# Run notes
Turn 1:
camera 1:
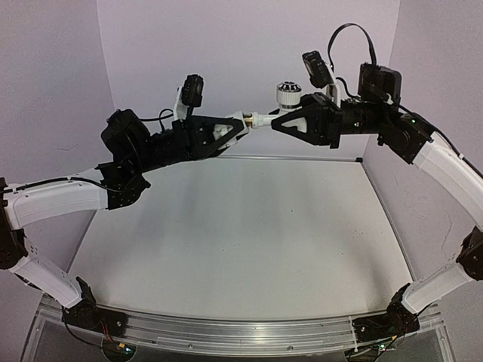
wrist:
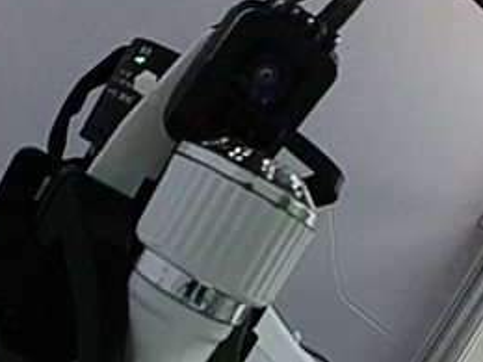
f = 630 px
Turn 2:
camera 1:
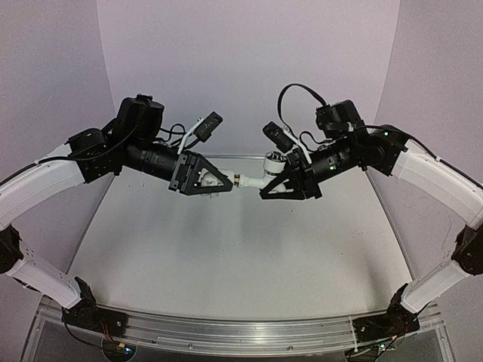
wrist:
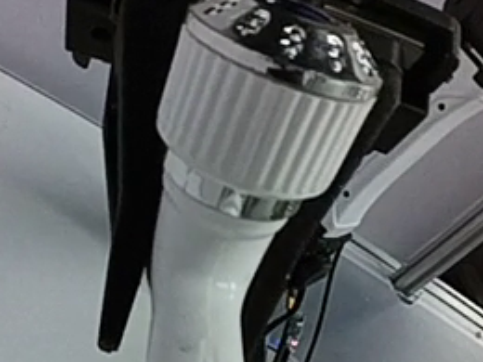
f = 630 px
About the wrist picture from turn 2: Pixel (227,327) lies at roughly 0.11 metres from the camera.
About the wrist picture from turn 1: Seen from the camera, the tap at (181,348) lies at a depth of 0.13 metres.
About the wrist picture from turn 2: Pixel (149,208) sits 0.13 metres from the camera.
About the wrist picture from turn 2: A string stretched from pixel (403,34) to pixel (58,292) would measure 0.45 metres.
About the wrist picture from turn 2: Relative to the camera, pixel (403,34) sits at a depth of 0.16 metres.
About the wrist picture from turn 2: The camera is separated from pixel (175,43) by 0.14 metres.
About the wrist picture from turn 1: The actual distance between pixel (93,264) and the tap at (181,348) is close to 0.03 metres.
